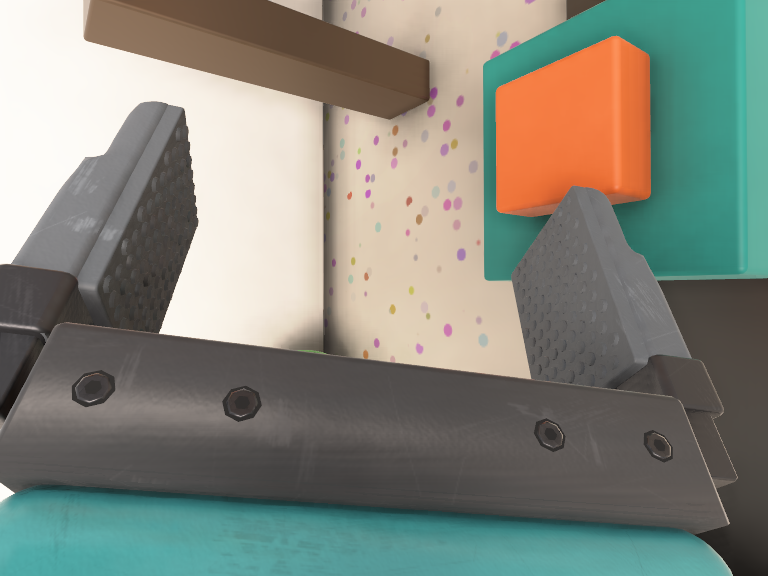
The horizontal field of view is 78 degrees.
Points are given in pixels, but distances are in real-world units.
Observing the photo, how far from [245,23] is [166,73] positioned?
0.466 feet

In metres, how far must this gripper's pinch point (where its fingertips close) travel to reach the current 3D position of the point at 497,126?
0.064

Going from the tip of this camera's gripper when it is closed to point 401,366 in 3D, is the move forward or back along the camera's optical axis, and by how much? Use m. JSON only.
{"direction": "back", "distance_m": 0.059}

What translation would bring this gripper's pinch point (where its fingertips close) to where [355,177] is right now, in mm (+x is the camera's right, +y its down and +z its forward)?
(-23, -76, 298)

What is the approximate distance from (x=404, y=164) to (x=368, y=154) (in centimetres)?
5.3

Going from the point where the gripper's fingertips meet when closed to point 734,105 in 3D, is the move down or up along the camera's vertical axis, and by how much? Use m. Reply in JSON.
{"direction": "up", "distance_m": 0.025}

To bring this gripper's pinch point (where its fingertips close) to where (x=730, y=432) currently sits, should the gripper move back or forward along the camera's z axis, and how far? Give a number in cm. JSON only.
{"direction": "forward", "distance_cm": 5.3}

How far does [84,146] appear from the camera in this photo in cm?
34.0

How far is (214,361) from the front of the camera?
0.210 ft

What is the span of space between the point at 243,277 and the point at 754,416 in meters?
0.350

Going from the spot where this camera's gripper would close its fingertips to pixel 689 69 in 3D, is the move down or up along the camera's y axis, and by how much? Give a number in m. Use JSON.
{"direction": "up", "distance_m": 0.039}

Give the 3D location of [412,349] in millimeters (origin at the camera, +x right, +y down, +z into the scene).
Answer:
(22, 47, 362)

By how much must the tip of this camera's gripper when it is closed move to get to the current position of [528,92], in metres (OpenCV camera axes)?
(0.049, -0.041, 0.025)

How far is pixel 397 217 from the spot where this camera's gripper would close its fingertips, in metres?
0.250

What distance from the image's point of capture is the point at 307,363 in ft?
0.220

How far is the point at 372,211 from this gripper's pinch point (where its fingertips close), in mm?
279

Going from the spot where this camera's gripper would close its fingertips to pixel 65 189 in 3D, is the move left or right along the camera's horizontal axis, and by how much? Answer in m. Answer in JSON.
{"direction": "left", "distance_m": 0.054}

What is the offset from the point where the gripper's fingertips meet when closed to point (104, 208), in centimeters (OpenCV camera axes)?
(-4.7, 0.9, -4.6)

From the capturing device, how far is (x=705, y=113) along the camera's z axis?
5.13 inches

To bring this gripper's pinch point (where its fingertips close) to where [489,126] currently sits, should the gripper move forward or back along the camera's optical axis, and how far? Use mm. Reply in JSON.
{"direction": "forward", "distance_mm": 63}
